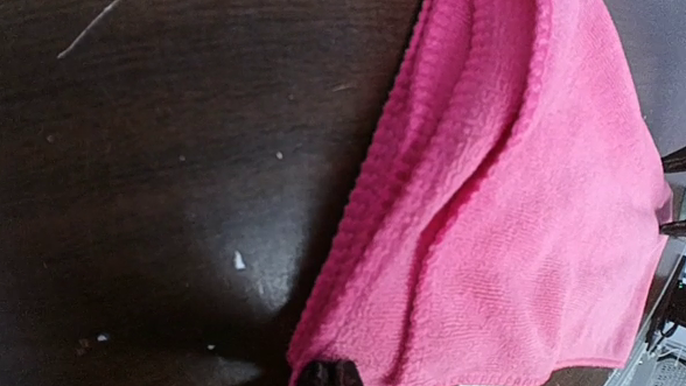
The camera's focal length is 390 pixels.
[request] What is the vertical displacement of the pink towel seen at <526, 198> from the gripper axis in the gripper's own frame?
[reply] Up: 3.3 cm.
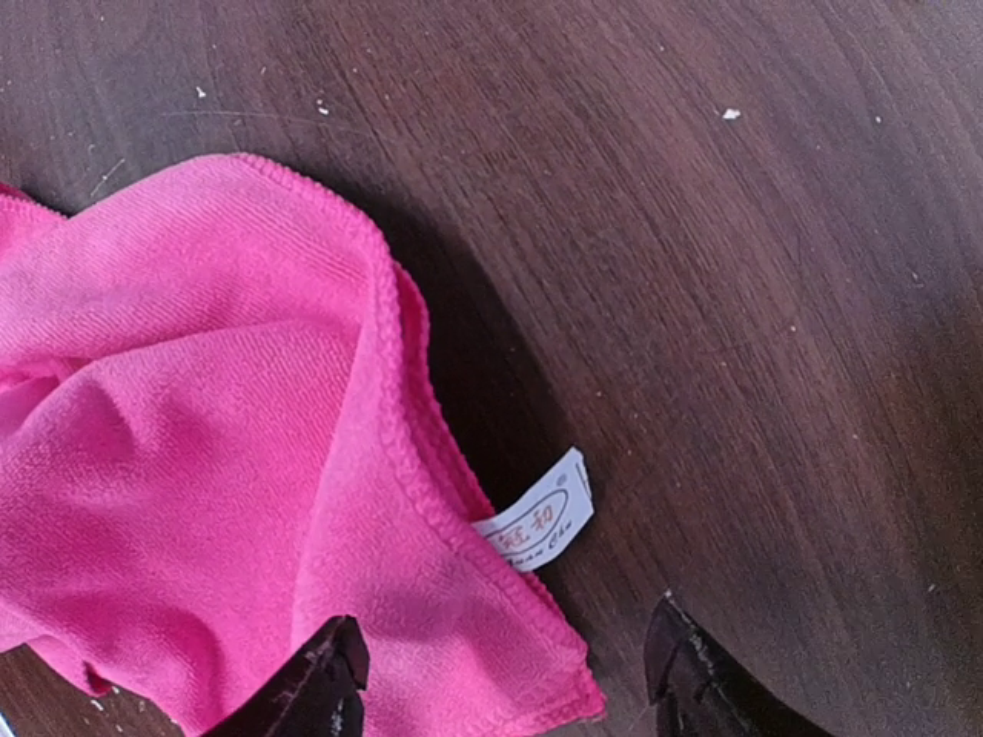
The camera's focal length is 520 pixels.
[request] What is the vertical displacement of the white label from the gripper axis in the gripper's own frame?
[reply] Up: 1.0 cm.
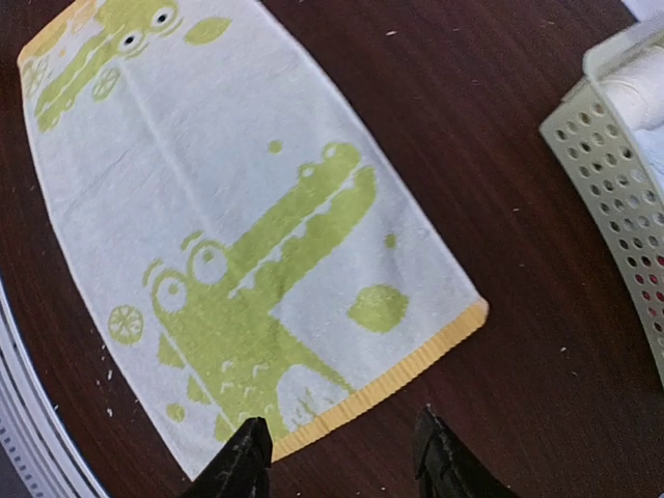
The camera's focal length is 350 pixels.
[request] What is the vertical displacement of the basket seen at <612, 175> from the gripper axis in the gripper's own frame?
[reply] Up: 6.0 cm.
